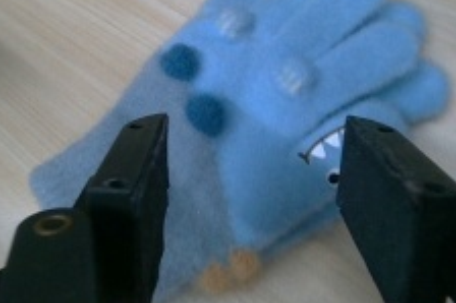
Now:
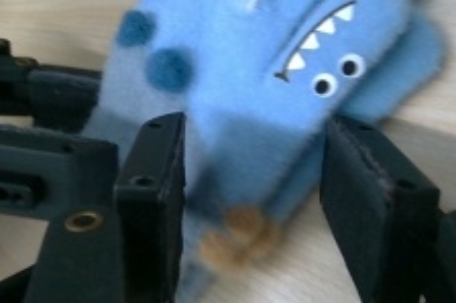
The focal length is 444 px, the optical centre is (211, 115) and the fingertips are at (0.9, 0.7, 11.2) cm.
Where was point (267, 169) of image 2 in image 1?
[276, 228]
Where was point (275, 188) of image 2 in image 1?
[275, 241]
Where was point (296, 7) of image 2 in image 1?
[327, 104]
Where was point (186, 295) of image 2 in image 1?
[160, 299]
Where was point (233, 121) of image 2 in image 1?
[256, 180]
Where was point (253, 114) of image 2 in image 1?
[274, 180]
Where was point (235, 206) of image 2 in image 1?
[241, 248]
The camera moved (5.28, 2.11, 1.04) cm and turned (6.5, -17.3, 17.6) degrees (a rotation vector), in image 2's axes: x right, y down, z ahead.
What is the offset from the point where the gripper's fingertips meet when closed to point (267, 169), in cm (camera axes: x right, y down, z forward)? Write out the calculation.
Same point in image 1: (276, 228)
Lens distortion: small
Corrected for the turn = (276, 228) rotated by (-6.5, 17.3, -17.6) degrees = (473, 247)
Parallax in x = 473 - 267 = 206 px
Pixels from centre = 473 - 211 = 262 px
Depth = (focal length · move right - pixels from centre · move ahead) / parallax = (444 · 5.28 - 262 · 1.04) / 206 = (2344.32 - 272.48) / 206 = 2071.84 / 206 = 10.1 cm
Right of the camera = (x - centre x) · depth / focal length = (267 - 211) · 10.1 / 444 = 1.3 cm
Down from the camera = (y - centre y) · depth / focal length = (169 - 115) · 10.1 / 444 = 1.2 cm
From the fingertips = (right, down, depth) - fingertips = (1.3, 1.2, 10.1) - (0.9, 0.7, 11.2) = (0.4, 0.5, -1.1) cm
If I closed now, would that point be between the fingertips? yes
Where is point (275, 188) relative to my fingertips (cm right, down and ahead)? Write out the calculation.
Same point in image 1: (275, 241)
Lens distortion: small
Corrected for the turn = (275, 241) rotated by (-6.5, 17.3, -17.6) degrees = (478, 263)
Parallax in x = 478 - 275 = 203 px
Pixels from centre = 478 - 211 = 267 px
Depth = (focal length · move right - pixels from centre · move ahead) / parallax = (444 · 5.28 - 267 · 1.04) / 203 = (2344.32 - 277.68) / 203 = 2066.64 / 203 = 10.2 cm
Right of the camera = (x - centre x) · depth / focal length = (275 - 211) · 10.2 / 444 = 1.5 cm
Down from the camera = (y - centre y) · depth / focal length = (188 - 115) · 10.2 / 444 = 1.7 cm
From the fingertips = (right, down, depth) - fingertips = (1.5, 1.7, 10.2) - (0.9, 0.7, 11.2) = (0.6, 1.0, -1.0) cm
If I closed now, would that point be between the fingertips? yes
